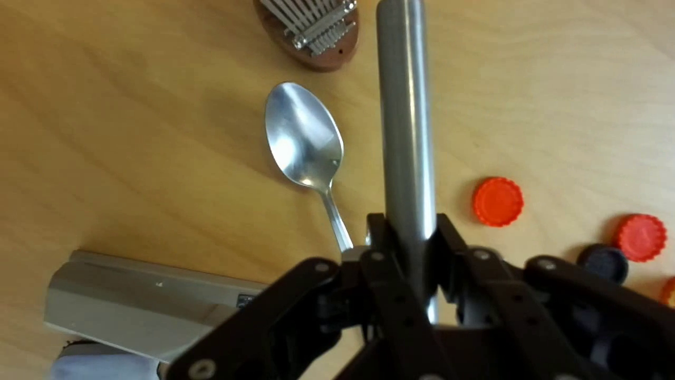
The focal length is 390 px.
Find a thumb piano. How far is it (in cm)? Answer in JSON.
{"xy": [322, 31], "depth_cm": 21.8}
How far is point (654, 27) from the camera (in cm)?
24.0
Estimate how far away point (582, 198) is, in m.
0.251
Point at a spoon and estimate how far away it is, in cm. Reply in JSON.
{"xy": [302, 134], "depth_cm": 22.8}
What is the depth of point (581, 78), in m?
0.241
